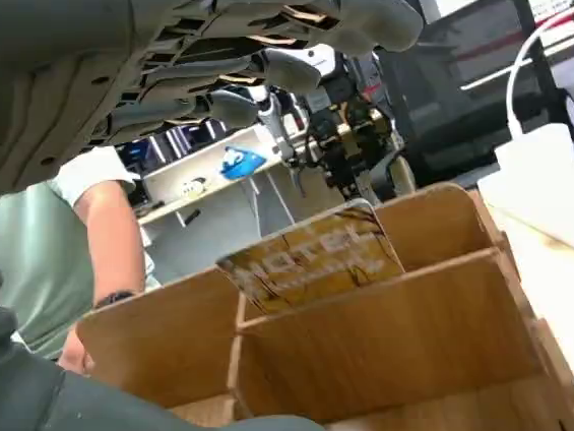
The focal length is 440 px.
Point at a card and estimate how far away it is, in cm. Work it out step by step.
Location: (311, 264)
Endpoints: (238, 288), (385, 235)
Size in the image = √((385 − 238)² + (288 − 235)²) = 156 px
Actual size ≈ 5.2 cm
Depth = focal length × actual size ÷ size in the image = 440 × 5.2 ÷ 156 = 14.7 cm
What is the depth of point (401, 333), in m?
0.152
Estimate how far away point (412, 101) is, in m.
1.250
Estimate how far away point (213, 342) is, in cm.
19.7
